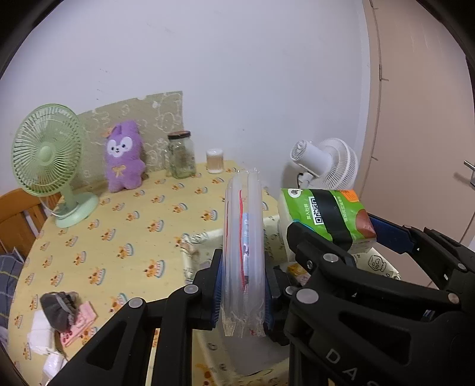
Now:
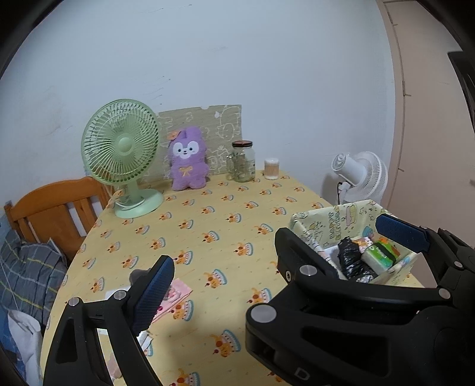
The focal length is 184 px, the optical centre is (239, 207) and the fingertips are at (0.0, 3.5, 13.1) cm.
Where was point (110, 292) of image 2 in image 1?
[39, 311]
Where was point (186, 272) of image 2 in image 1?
[96, 294]
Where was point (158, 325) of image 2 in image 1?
[72, 348]
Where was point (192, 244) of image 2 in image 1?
[107, 260]
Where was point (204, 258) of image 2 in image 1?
[113, 278]
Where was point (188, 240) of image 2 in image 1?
[105, 255]
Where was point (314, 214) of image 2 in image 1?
[218, 237]
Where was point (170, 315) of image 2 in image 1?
[80, 340]
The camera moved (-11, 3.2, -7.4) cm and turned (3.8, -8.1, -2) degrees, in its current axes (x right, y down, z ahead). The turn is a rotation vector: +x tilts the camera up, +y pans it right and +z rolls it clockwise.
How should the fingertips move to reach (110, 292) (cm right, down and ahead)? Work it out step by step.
In image 1: (39, 311)
Lens distortion: too large to triangulate
Depth by eye ≈ 22.6 cm
Right of the camera ≈ -21.7 cm
Down from the camera ≈ 14.2 cm
From the fingertips = (right, down, depth) - fingertips = (-21.7, 14.2, 22.6) - (0.0, 3.5, 13.1) = (-21.7, 10.7, 9.5) cm
Would closing now pinch that exact spot? no
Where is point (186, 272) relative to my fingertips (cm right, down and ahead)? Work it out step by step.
In image 1: (96, 294)
Lens distortion: too large to triangulate
Depth by eye ≈ 29.3 cm
Right of the camera ≈ -9.1 cm
Down from the camera ≈ 11.1 cm
From the fingertips = (right, down, depth) - fingertips = (-9.1, 11.1, 29.3) - (0.0, 3.5, 13.1) = (-9.1, 7.6, 16.2) cm
Would closing now pinch that exact spot? no
